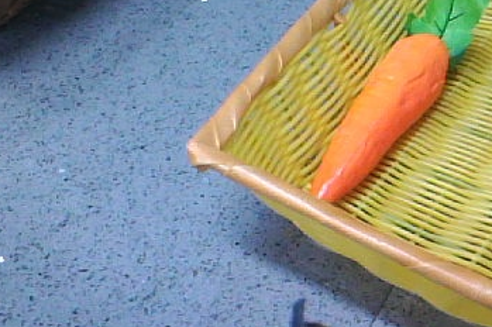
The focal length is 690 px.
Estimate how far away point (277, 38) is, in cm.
47.3
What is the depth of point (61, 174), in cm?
38.9
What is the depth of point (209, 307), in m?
0.338
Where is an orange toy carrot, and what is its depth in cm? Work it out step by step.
Location: (405, 83)
Opposite edges: (376, 63), (433, 103)
Apparent size = √((433 - 376)² + (103 - 63)²) = 70 px
True size ≈ 3.9 cm
Distance from the camera = focal length × true size / apparent size = 690 × 3.9 / 70 = 38.4 cm
